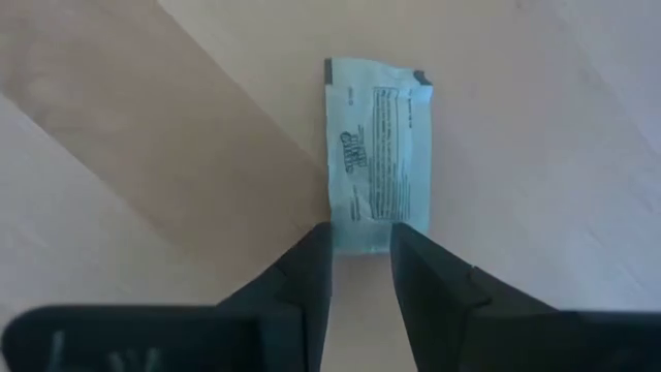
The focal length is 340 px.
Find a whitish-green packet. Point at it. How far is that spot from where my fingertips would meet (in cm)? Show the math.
Where the fingertips would meet: at (362, 242), depth: about 10.9 cm
Whitish-green packet: at (377, 155), depth: about 10.3 cm
Ahead = object depth - fingertip depth = 10.3 - 10.9 = -0.6 cm
Right of the fingertips: about 0.4 cm
Down from the fingertips: about -2.8 cm
Straight-line distance = sqrt(ahead^2 + right^2 + down^2) = sqrt((-0.6)^2 + 0.4^2 + (-2.8)^2) = 2.9 cm
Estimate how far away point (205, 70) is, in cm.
9.6
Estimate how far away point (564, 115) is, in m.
0.114
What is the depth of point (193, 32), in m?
0.095
